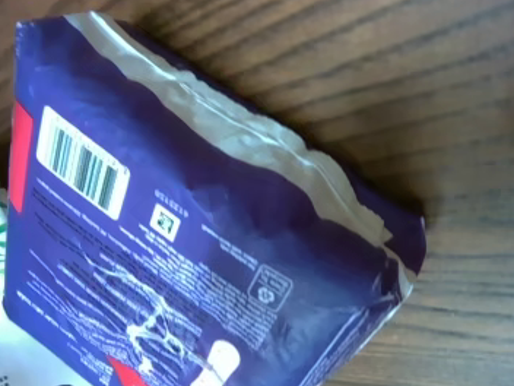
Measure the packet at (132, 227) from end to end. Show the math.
Physical size ≈ 12.0 cm
Edge pixels: (11, 146), (339, 365)
Size in pixels = √((339 - 11)² + (365 - 146)²) = 394 px
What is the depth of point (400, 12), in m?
0.13
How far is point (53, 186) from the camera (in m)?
0.14
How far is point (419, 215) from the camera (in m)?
0.16
